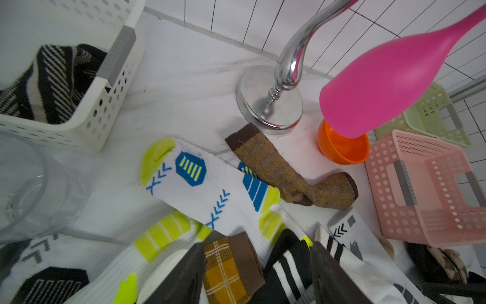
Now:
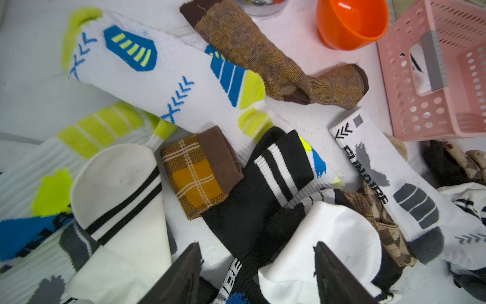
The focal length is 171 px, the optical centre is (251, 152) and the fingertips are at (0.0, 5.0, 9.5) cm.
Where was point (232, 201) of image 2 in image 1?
[253, 303]
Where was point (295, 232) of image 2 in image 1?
out of view
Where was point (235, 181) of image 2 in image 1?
[258, 286]
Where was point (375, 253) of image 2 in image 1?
out of view
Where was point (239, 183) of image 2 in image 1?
[260, 288]
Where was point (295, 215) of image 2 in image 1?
out of view
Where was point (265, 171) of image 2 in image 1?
[281, 275]
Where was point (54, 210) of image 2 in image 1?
out of view
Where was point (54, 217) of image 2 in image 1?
out of view
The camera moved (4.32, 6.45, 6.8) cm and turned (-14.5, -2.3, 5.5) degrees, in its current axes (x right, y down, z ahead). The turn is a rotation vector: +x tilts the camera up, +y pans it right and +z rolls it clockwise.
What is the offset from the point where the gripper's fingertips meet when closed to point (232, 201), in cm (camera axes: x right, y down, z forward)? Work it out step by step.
Same point in image 1: (253, 303)
Lens distortion: small
Corrected for the turn = (253, 303) rotated by (14.5, 2.3, -5.5) degrees = (269, 238)
Shift in x = 269 - 232 = 37 px
Pixels from centre = 269 - 251 = 18 px
Depth = (focal length · move right - pixels from centre · move ahead) / shift = (171 · 4.32 - 18 · 6.8) / 37 = (738.72 - 122.4) / 37 = 616.32 / 37 = 16.7 cm
Right of the camera ≈ -1.9 cm
Down from the camera ≈ 4.5 cm
From the fingertips = (right, down, depth) - fingertips = (-1.9, 4.5, 16.7) - (0.0, 5.0, 9.5) = (-1.9, -0.5, 7.2) cm
Between the fingers? no
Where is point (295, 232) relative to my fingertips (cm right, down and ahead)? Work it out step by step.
Same point in image 1: out of view, so can't triangulate
Depth by eye ≈ 16.2 cm
Right of the camera ≈ 4.2 cm
Down from the camera ≈ 7.1 cm
From the fingertips = (right, down, depth) - fingertips = (4.2, 7.1, 16.2) - (0.0, 5.0, 9.5) = (4.2, 2.1, 6.7) cm
Between the fingers? no
